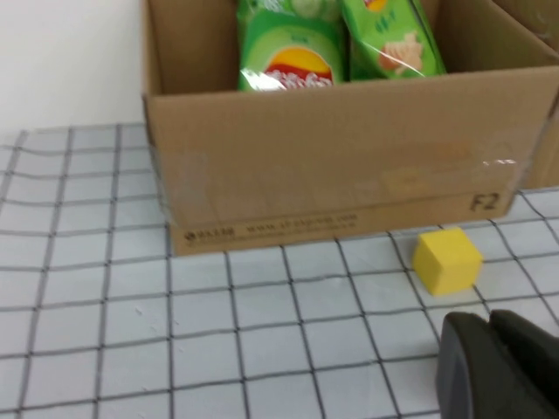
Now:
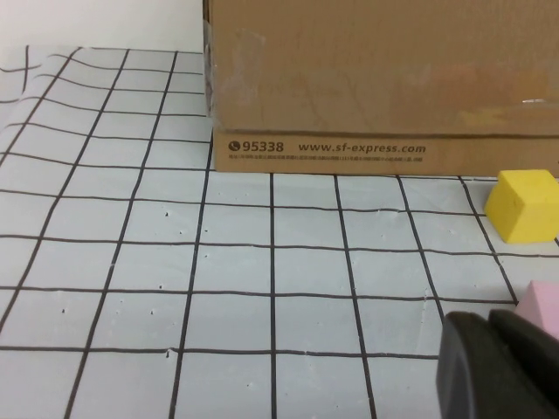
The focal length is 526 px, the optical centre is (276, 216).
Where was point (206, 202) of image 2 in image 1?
[171, 293]
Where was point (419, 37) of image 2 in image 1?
[340, 140]
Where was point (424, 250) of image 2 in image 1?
[365, 314]
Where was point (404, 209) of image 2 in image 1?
[346, 274]
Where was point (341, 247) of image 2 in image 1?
[296, 321]
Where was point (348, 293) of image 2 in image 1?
[307, 367]
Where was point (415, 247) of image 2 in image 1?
[358, 312]
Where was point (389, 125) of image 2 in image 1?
[323, 204]
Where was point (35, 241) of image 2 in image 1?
[23, 360]
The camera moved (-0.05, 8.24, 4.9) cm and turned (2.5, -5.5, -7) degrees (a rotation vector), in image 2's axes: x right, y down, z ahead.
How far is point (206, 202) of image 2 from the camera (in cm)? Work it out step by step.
Match in image 1: (171, 293)
Lens distortion: small
With the camera's turn undone = (171, 293) rotated by (-2.5, 5.5, 7) degrees = (212, 305)
Parallax in y = 305 - 202 = 103 px
Pixels from centre = 305 - 216 = 89 px
Depth = (focal length * move down - pixels from centre * move ahead) / parallax = (526 * 8.24 - 89 * 4.9) / 103 = (4334.24 - 436.1) / 103 = 3898.14 / 103 = 37.8 cm
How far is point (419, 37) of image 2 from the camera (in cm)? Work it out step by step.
Match in image 1: (340, 140)
Lens distortion: small
With the camera's turn undone = (340, 140) rotated by (-2.5, 5.5, 7) degrees = (399, 174)
Parallax in y = 174 - 37 = 137 px
Pixels from centre = 174 - 216 = -42 px
Depth = (focal length * move down - pixels from centre * move ahead) / parallax = (526 * 8.24 - (-42) * 4.9) / 137 = (4334.24 - (-205.8)) / 137 = 4540.04 / 137 = 33.1 cm
